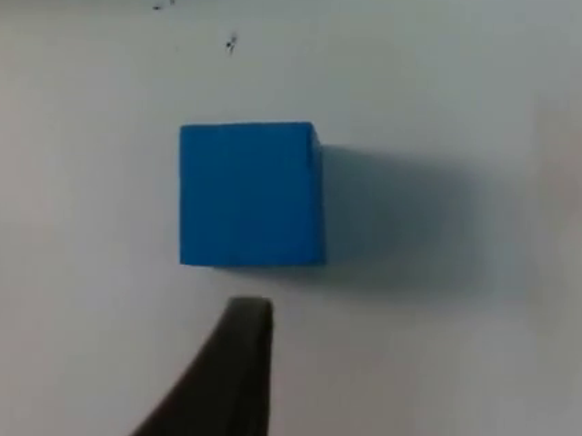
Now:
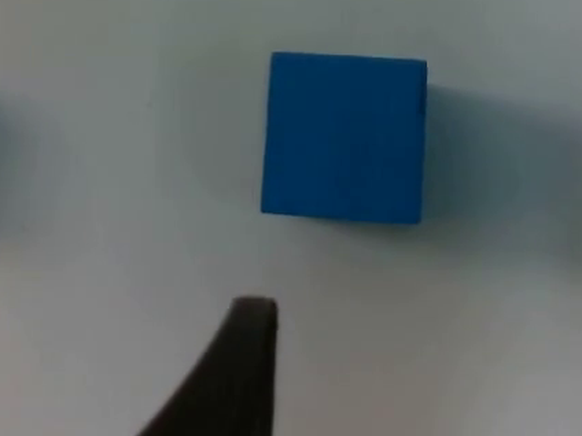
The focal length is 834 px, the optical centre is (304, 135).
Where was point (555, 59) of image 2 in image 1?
[428, 115]
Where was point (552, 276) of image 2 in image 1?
[445, 302]
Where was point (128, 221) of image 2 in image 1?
[69, 292]
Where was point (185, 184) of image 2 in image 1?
[119, 254]
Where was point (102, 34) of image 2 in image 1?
[37, 129]
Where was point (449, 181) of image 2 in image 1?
[350, 228]
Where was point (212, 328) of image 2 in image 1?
[150, 382]
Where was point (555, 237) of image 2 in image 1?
[444, 268]
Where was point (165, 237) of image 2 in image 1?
[103, 304]
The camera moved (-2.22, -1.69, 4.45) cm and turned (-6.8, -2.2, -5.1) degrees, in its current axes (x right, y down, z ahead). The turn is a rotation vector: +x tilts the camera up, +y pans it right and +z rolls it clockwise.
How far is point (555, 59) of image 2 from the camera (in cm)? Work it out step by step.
Same point in image 1: (428, 115)
Lens distortion: small
Without the rotation = (428, 115) rotated by (6.8, 2.2, 5.1) degrees = (468, 28)
Parallax in x = 468 − 555 = -87 px
Pixels from centre = 468 − 304 = 164 px
Depth = (focal length × move right − pixels from centre × move ahead) ÷ parallax = (834 × (-2.22) − 164 × 4.45) ÷ (-87) = (-1851.48 − 729.8) ÷ (-87) = -2581.28 ÷ (-87) = 29.7 cm
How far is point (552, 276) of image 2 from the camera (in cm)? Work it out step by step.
Same point in image 1: (445, 302)
Lens distortion: small
Without the rotation = (445, 302) rotated by (6.8, 2.2, 5.1) degrees = (464, 215)
Parallax in x = 464 − 552 = -88 px
Pixels from centre = 464 − 304 = 160 px
Depth = (focal length × move right − pixels from centre × move ahead) ÷ parallax = (834 × (-2.22) − 160 × 4.45) ÷ (-88) = (-1851.48 − 712) ÷ (-88) = -2563.48 ÷ (-88) = 29.1 cm
